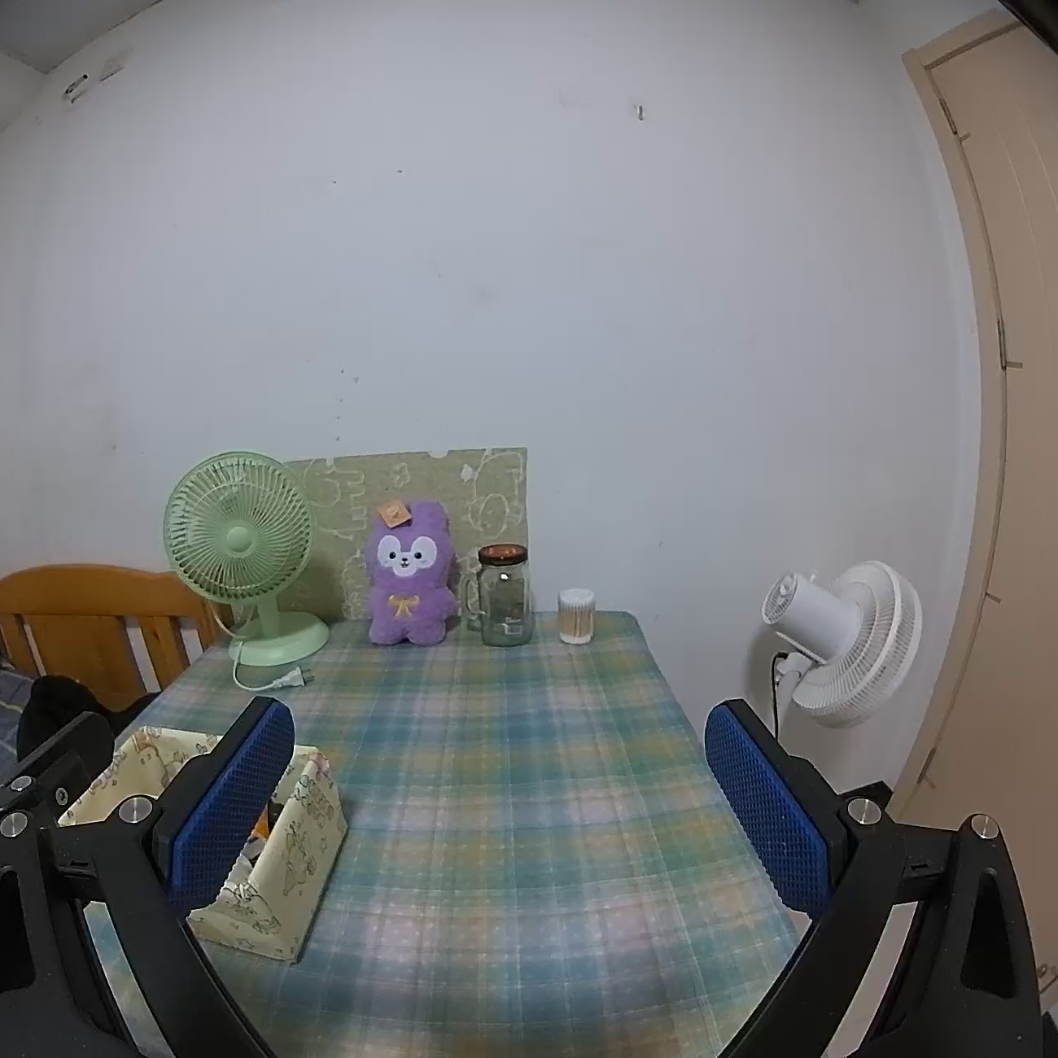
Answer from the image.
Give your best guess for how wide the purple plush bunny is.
Maybe 12.0 centimeters.

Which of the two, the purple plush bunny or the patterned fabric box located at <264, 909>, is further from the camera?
the purple plush bunny

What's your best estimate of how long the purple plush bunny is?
Approximately 18.3 centimeters.

